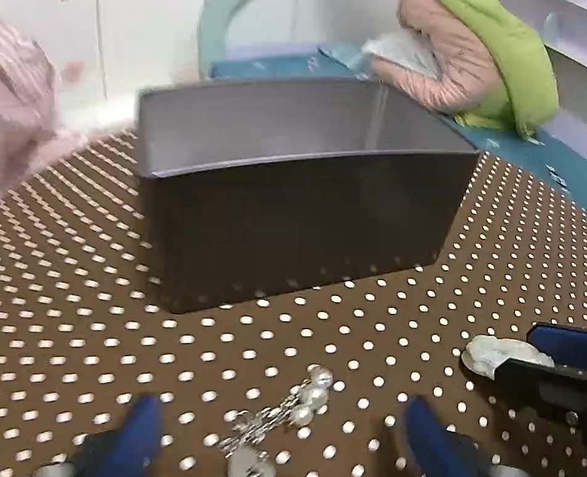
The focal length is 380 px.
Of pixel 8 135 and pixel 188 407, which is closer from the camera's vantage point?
pixel 188 407

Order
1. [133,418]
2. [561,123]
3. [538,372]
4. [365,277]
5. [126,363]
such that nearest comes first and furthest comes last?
[133,418] < [538,372] < [126,363] < [365,277] < [561,123]

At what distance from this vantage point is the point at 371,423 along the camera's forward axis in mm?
124

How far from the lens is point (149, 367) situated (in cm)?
13.4

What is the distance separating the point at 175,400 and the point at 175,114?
0.141 metres

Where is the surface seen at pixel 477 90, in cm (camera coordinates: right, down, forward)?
(60.2, -51.1, 108.5)

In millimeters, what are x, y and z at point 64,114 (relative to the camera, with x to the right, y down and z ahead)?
(-792, -471, 1113)

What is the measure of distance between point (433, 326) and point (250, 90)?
0.151 m

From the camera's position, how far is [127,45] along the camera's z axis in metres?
1.153

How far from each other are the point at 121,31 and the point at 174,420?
1.403m

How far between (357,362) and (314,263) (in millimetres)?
46

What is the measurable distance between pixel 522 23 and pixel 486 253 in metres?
1.389

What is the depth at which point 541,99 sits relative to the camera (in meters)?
1.061

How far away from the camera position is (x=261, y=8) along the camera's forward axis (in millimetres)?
1323

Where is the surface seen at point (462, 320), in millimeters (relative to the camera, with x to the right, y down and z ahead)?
(81, 37, 165)

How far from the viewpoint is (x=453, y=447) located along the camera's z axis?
7.8 centimetres

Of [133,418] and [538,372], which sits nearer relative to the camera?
[133,418]

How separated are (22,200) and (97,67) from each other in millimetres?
1219

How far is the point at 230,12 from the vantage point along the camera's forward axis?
126.3 cm

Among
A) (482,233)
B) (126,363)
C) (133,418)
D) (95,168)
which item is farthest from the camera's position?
(95,168)

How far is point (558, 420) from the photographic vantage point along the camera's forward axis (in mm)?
95

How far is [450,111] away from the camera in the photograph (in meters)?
1.170

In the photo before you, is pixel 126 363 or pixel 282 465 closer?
pixel 282 465
